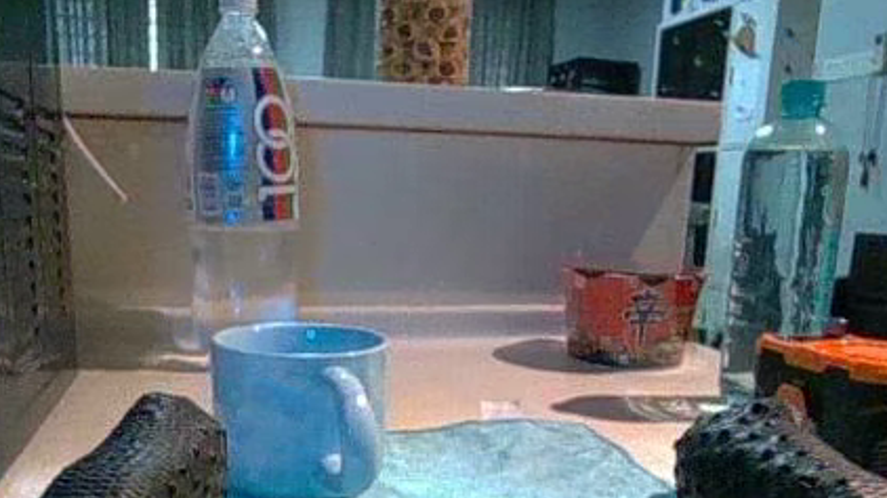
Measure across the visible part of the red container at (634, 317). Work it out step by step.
Physical size: about 9.5 cm
Edges: (567, 315), (695, 319)
Size in the image = sqrt((695 - 567)^2 + (319 - 315)^2) = 128 px
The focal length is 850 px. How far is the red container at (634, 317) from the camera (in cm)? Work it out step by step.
Depth = focal length * physical size / size in the image = 850 * 9.5 / 128 = 63.1 cm
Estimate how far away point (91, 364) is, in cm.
56.4
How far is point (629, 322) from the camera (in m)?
0.620
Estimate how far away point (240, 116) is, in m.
0.553
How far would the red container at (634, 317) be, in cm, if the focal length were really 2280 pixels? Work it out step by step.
Depth = focal length * physical size / size in the image = 2280 * 9.5 / 128 = 169.2 cm
